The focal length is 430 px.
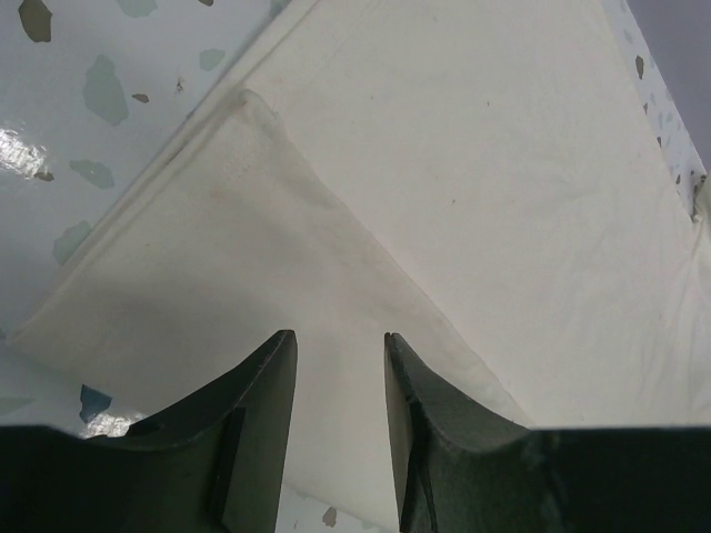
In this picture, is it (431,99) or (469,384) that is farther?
(469,384)

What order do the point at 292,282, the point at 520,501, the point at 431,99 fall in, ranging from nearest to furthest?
the point at 520,501 → the point at 292,282 → the point at 431,99

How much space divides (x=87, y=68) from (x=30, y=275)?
0.072 metres

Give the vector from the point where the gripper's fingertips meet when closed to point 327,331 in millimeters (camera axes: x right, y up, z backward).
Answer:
(-9, -5, -58)

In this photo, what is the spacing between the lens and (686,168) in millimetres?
447

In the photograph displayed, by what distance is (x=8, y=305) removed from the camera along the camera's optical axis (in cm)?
13.7

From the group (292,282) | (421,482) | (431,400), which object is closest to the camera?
(421,482)

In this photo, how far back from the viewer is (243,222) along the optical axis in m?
0.179

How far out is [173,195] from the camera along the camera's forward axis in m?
0.162

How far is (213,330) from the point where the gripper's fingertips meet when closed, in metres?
0.058

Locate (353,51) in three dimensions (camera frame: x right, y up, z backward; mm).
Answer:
(-4, 103, -203)

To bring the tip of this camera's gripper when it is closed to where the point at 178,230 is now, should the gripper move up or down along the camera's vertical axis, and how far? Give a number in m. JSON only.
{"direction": "up", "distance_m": 0.040}

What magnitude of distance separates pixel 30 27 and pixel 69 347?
10.4 cm

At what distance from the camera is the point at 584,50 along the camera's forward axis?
1.036ft

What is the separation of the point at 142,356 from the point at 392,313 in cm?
11.9

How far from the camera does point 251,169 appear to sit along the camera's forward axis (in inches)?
7.04

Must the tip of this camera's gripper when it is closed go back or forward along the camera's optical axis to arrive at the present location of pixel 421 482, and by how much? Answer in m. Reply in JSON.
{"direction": "back", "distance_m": 0.082}

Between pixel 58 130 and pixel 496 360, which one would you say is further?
pixel 496 360

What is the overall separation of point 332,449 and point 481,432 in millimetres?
161

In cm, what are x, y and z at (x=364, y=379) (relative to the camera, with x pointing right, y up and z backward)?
(0.1, -5.6, -22.1)

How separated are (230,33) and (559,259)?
259 mm

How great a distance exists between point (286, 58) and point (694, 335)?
541 millimetres

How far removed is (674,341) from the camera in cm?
45.7

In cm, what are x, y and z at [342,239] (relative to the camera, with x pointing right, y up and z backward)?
(-1.0, 1.5, -20.7)

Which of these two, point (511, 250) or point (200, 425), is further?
point (511, 250)

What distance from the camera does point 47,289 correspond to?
0.467ft

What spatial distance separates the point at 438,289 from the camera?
0.807 ft
